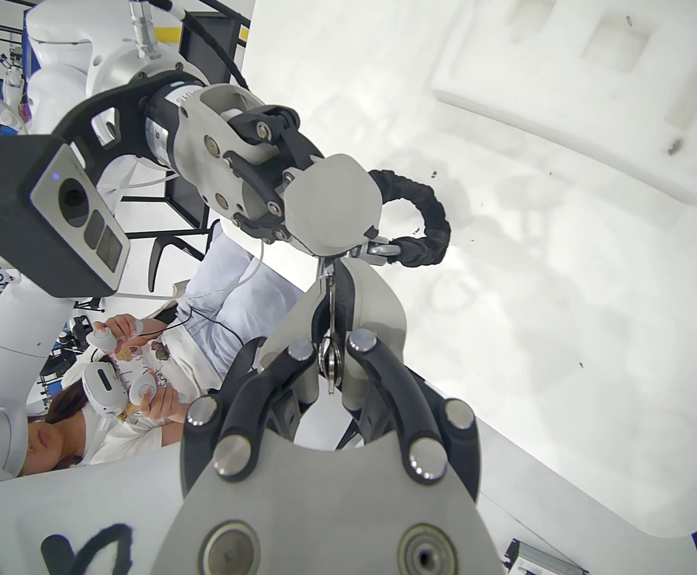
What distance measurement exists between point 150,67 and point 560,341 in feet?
1.580

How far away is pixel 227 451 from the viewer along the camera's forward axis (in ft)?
0.179

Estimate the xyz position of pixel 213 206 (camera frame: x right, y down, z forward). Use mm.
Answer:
(-90, -48, 181)

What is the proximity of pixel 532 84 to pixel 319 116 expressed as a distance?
0.316 meters

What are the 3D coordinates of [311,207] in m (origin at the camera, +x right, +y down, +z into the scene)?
(-0.014, -0.032, 0.123)

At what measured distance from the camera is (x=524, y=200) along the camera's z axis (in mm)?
313

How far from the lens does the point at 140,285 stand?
276.5cm

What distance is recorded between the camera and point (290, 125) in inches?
5.04

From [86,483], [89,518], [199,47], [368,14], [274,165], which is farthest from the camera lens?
[199,47]

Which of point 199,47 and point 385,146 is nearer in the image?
point 385,146

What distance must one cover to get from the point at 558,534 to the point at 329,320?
59.83 inches

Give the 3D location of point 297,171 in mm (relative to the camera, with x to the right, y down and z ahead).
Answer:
(-22, -52, 130)

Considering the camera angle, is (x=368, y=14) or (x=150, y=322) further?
(x=150, y=322)

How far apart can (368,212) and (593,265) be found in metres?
0.320

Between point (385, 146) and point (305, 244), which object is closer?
point (305, 244)

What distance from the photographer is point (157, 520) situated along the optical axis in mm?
234

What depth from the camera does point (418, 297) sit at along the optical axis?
1.357 ft

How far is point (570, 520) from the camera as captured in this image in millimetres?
843

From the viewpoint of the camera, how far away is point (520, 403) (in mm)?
352

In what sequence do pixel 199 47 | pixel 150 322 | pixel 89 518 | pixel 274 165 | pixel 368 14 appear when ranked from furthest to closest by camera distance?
pixel 199 47
pixel 150 322
pixel 368 14
pixel 89 518
pixel 274 165

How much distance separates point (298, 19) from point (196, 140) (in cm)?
47.0

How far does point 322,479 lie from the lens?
52mm

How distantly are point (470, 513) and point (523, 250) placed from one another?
13.90 inches
